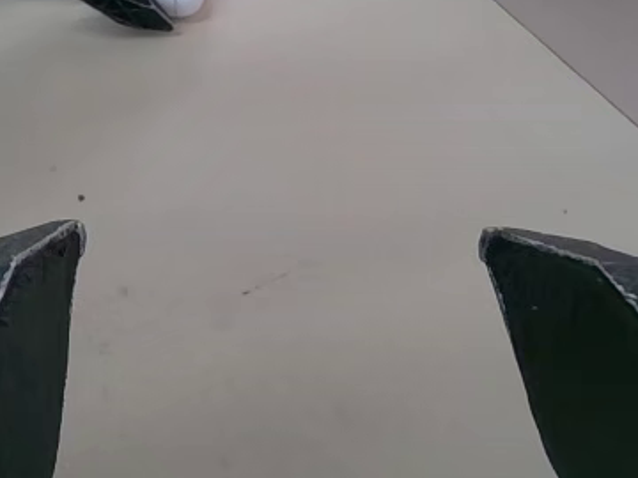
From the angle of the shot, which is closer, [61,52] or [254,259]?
[254,259]

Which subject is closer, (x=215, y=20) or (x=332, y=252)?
(x=332, y=252)

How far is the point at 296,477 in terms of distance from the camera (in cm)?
22.8

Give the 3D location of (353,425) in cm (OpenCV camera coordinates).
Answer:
(1.1, 6.2, 24.1)

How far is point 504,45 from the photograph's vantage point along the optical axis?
15.35 inches

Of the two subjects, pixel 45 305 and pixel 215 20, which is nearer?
pixel 45 305

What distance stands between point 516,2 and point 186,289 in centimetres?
27.8

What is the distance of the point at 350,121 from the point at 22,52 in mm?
177

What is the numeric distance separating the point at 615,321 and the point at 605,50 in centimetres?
36.2

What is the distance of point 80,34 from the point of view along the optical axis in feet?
1.176

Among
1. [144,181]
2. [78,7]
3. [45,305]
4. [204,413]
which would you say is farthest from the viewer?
[78,7]

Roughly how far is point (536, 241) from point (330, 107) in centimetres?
25.9

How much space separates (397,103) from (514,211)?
81 millimetres

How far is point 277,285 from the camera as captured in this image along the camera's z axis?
272 mm

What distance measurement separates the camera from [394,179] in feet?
1.035

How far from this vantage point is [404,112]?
0.345 meters

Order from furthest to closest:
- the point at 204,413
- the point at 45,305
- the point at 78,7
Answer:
the point at 78,7 > the point at 204,413 > the point at 45,305

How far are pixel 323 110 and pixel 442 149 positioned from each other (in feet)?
0.196

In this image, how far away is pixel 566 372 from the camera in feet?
0.287

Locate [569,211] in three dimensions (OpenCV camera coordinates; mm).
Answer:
(110, -13, 318)

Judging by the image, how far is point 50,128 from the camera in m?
0.313

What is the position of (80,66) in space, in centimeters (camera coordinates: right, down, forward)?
(-12.4, -8.9, 34.3)

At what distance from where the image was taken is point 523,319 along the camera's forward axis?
0.097 meters
